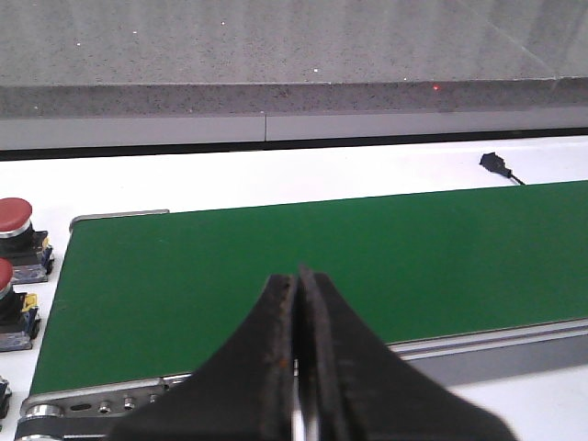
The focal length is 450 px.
**Relative to the camera, is the point at (x=62, y=382) farther off than the point at (x=231, y=174)?
(A) No
(B) Yes**
(A)

**Relative to the camera, is the point at (x=193, y=137) nearer than the point at (x=220, y=244)?
(A) No
(B) Yes**
(A)

**If you measured straight from the point at (x=231, y=174) to the point at (x=327, y=359) with a ruler, what would you get?
(A) 24.9 cm
(B) 47.7 cm
(C) 6.8 cm
(D) 13.0 cm**
(B)

**Calculate the distance from the point at (x=193, y=137) to the point at (x=131, y=146).
(A) 35.4 cm
(B) 16.4 cm
(C) 7.6 cm**
(C)

**depth from camera for the point at (x=131, y=146)
(A) 56.2 cm
(B) 13.6 cm
(C) 6.7 cm
(D) 27.6 cm**
(A)

**Which lies at a shorter distance from the camera: the point at (x=327, y=359) or the point at (x=519, y=354)?
(A) the point at (x=327, y=359)
(B) the point at (x=519, y=354)**
(A)

**Please estimate how far the point at (x=62, y=382) lies from the point at (x=519, y=354).
(A) 18.4 cm
(B) 31.3 cm
(C) 10.8 cm
(D) 53.4 cm**
(B)

